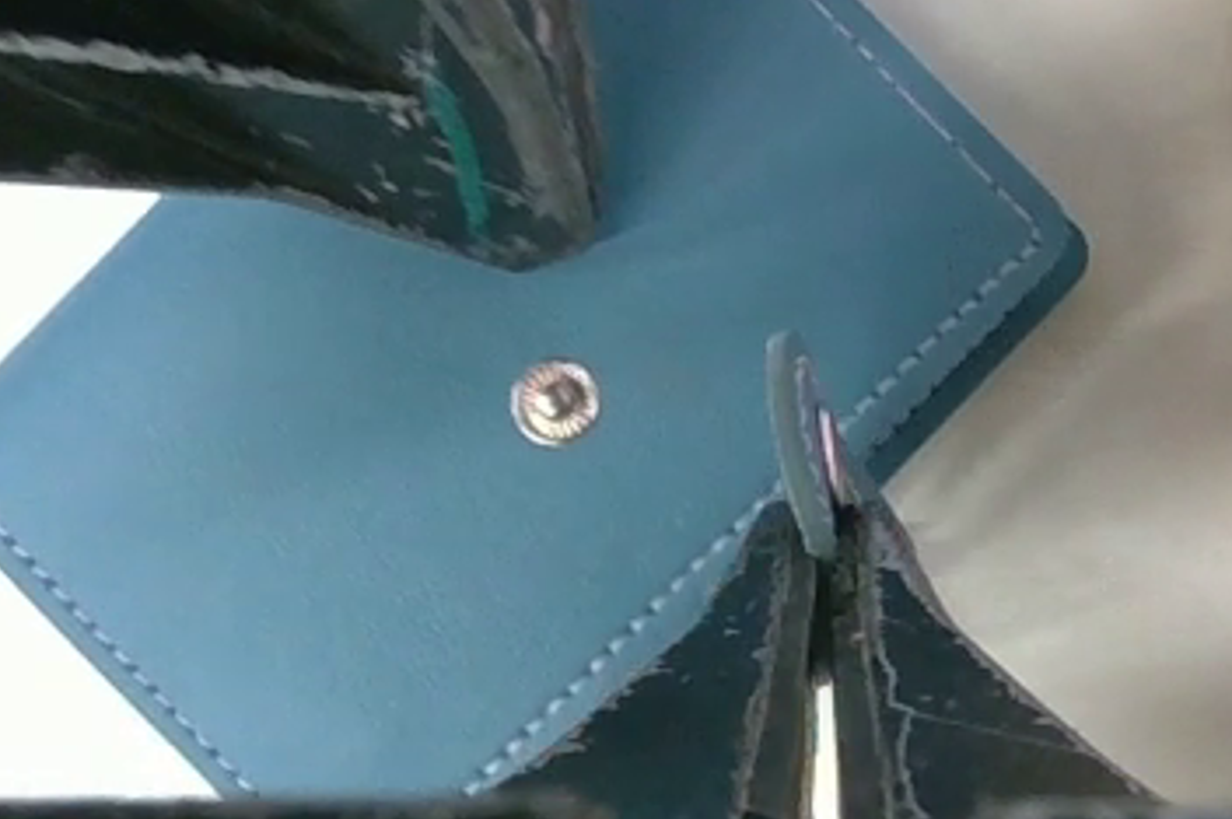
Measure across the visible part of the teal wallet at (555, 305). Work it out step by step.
Actual span ≈ 10.4 cm
Opposite edges: (146, 712), (859, 5)
Span in the image = √((859 - 146)² + (712 - 5)²) = 1004 px
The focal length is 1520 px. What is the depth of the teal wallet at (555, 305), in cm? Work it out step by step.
Depth = focal length × actual span / span in the image = 1520 × 10.4 / 1004 = 15.7 cm
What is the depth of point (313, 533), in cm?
15.5
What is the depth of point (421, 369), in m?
0.16
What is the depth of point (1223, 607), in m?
0.17
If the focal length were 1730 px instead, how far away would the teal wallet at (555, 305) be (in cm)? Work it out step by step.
Depth = focal length × actual span / span in the image = 1730 × 10.4 / 1004 = 17.9 cm
